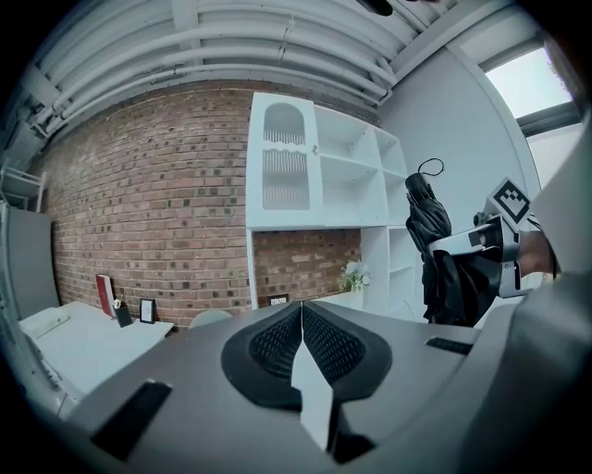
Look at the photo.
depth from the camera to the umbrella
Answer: 6.8 inches
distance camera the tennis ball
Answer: I can't see the tennis ball here.
